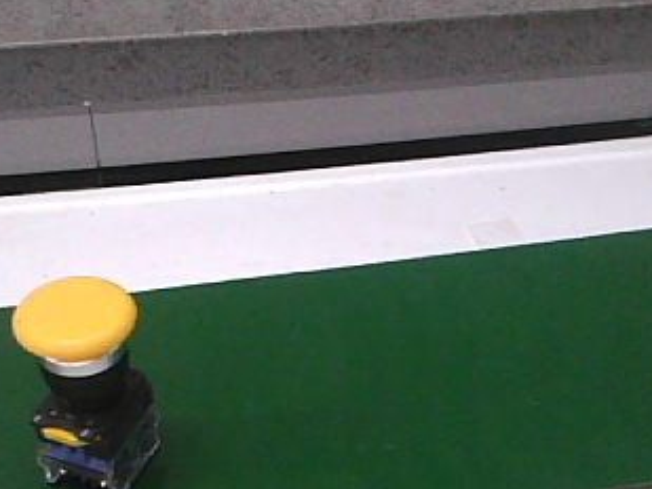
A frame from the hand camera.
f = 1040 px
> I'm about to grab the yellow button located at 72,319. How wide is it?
3.9 cm.
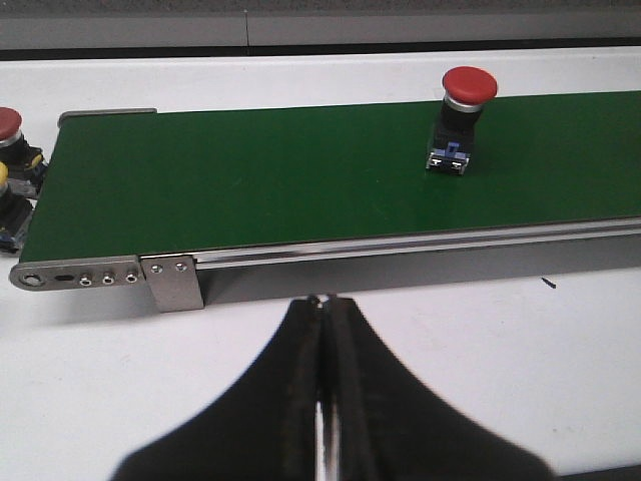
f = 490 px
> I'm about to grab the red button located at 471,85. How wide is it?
3.6 cm.
